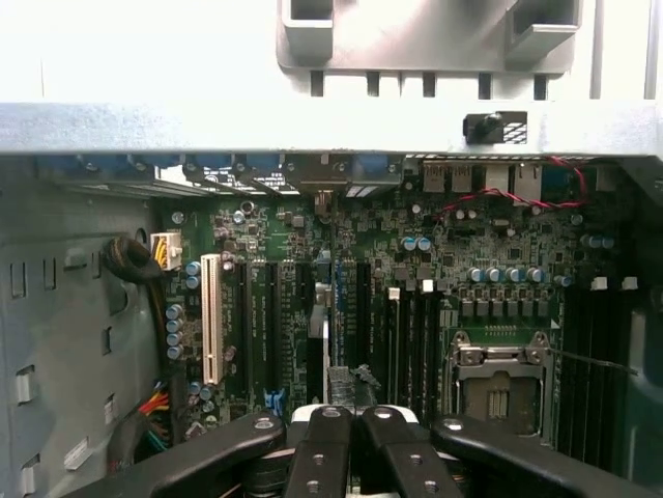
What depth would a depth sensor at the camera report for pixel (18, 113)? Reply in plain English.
Somewhere near 4.8 inches.
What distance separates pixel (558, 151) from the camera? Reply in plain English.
Around 4.9 inches.
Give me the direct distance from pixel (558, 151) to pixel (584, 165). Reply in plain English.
They're about 5.9 inches apart.
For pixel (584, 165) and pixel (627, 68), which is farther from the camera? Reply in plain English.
Pixel (627, 68) is more distant.
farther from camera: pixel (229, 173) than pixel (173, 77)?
No.
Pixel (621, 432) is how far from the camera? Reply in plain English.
I'd say 11.2 inches.
